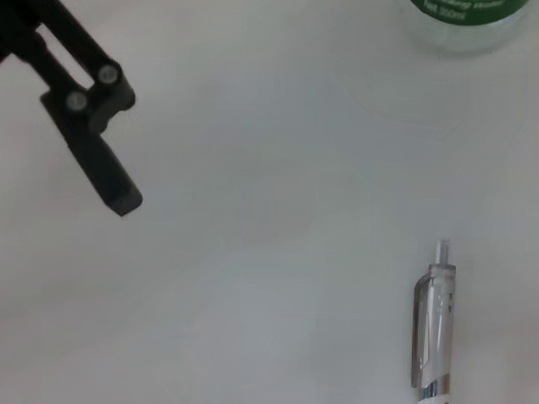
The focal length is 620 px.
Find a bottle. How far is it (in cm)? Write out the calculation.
Pixel: (451, 21)
Endpoints: (403, 21), (522, 21)
Apparent span = 522 - 403 = 119 px
Real span ~ 5.0 cm
Depth = focal length * real span / apparent span = 620 * 5.0 / 119 = 26.1 cm
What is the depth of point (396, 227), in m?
0.260
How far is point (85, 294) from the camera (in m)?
0.263
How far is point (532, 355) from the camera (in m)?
0.245
